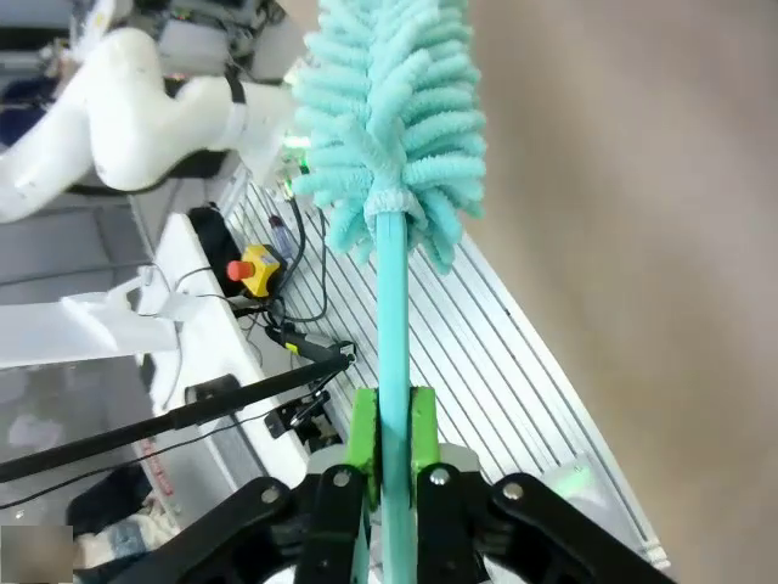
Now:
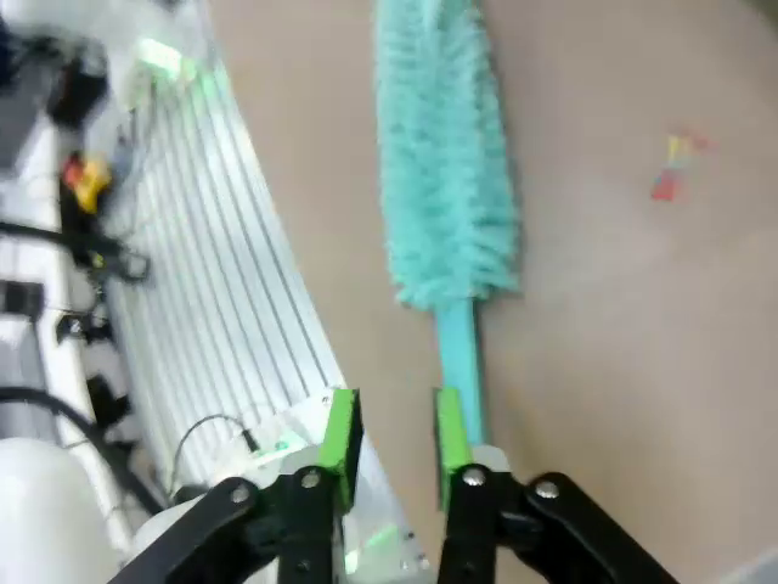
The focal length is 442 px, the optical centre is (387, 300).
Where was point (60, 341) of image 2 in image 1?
[277, 432]
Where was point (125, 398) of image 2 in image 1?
hidden
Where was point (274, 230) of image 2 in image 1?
[503, 322]
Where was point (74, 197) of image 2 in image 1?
[241, 287]
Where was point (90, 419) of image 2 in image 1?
hidden
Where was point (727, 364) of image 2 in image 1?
out of view
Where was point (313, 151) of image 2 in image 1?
[589, 310]
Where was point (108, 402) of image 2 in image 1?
hidden
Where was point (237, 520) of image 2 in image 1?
on the gripper
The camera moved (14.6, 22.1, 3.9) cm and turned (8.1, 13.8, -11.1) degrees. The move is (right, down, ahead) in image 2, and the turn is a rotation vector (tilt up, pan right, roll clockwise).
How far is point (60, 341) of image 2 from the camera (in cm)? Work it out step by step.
Match in image 1: (277, 432)
Lens distortion: too large to triangulate
Depth by eye: about 62.7 cm
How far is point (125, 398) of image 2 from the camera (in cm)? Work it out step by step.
Match in image 1: hidden, so can't triangulate
Depth by eye: about 68.4 cm
